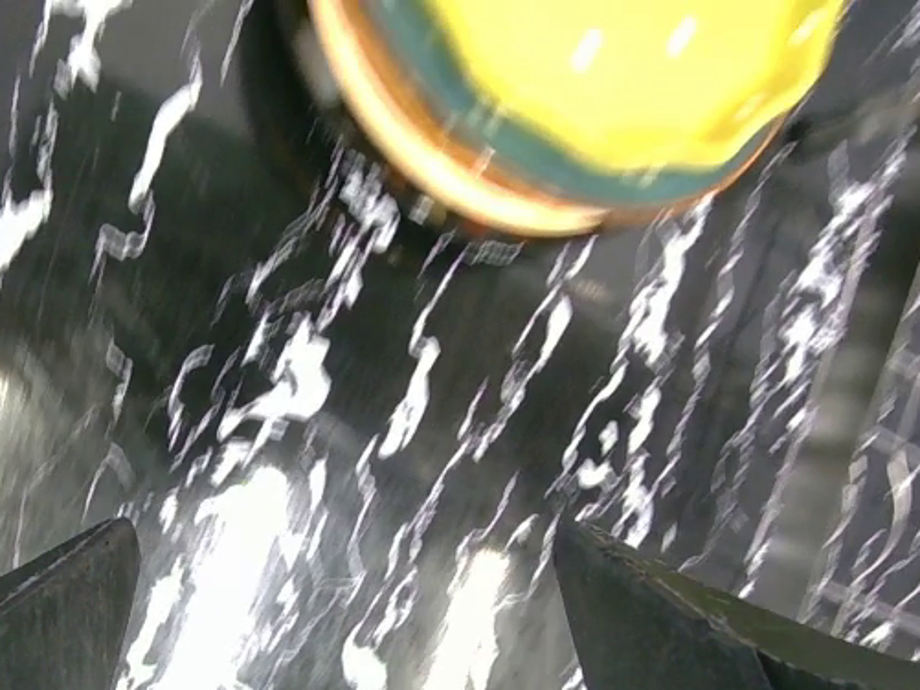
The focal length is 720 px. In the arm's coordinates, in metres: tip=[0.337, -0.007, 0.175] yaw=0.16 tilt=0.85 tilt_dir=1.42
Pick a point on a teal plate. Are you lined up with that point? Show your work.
Teal plate: pixel (564, 173)
Where the gripper would land, going straight down: (228, 464)
Gap right in the image ≈ 0.106 m
Gap up in the image ≈ 0.110 m
Image right, in the arm's axes = (cos(yaw), sin(yaw)) = (cos(0.16), sin(0.16)) = (0.987, 0.159)
Image up, in the arm's axes = (-sin(yaw), cos(yaw)) = (-0.159, 0.987)
Move = gap right * image right + gap up * image up = 0.106 * (0.987, 0.159) + 0.110 * (-0.159, 0.987) = (0.087, 0.125) m
New position = tip + move = (0.337, -0.007) + (0.087, 0.125) = (0.424, 0.118) m
Distance to move = sqrt(0.087^2 + 0.125^2) = 0.152 m
Lined up (within 0.02 m)? 0.152 >= 0.02, so no
